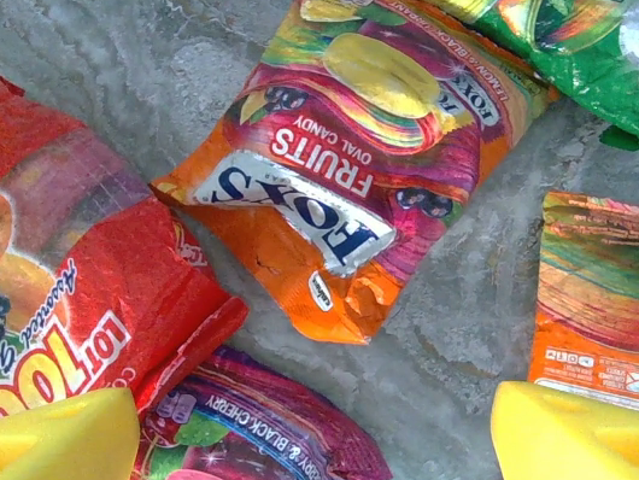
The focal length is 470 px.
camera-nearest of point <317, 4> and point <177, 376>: Point <177, 376>
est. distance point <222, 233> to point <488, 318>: 13 centimeters
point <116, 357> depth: 17 centimeters
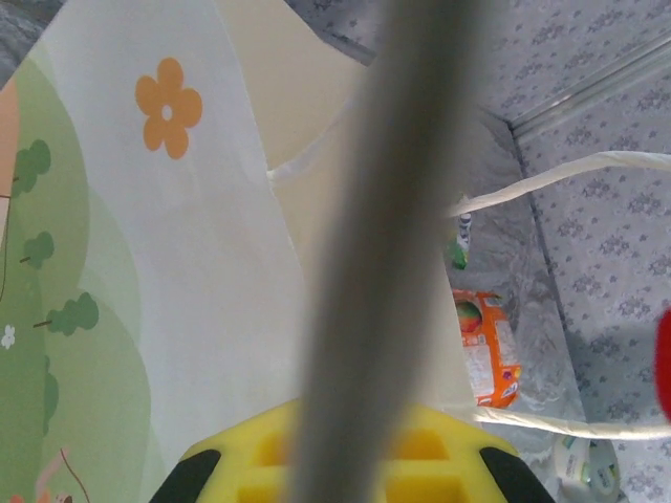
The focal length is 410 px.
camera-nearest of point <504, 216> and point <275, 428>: Point <275, 428>
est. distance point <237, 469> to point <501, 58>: 79 centimeters
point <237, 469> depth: 6 centimeters
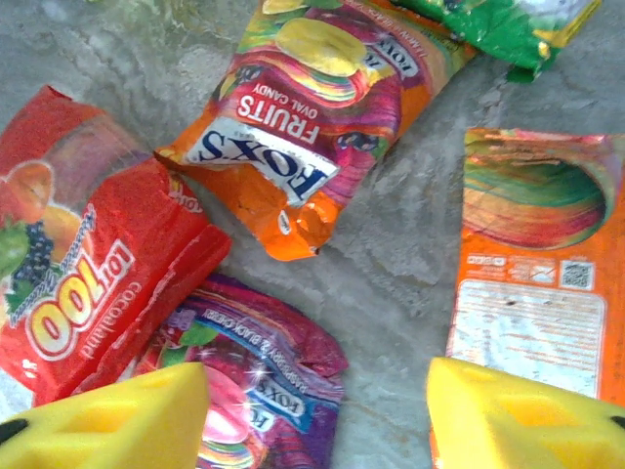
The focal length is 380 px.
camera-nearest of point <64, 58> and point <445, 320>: Point <445, 320>
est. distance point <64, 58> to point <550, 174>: 35 centimeters
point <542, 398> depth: 7 centimeters
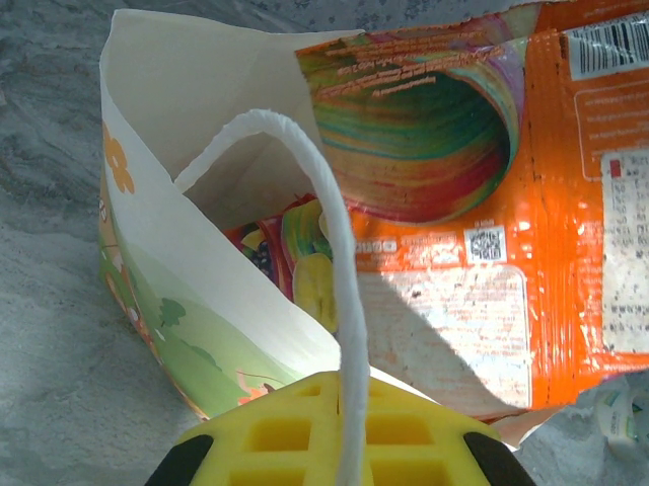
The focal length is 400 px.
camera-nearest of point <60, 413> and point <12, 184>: Point <60, 413>
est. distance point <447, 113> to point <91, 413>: 32 centimeters
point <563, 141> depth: 11 centimeters
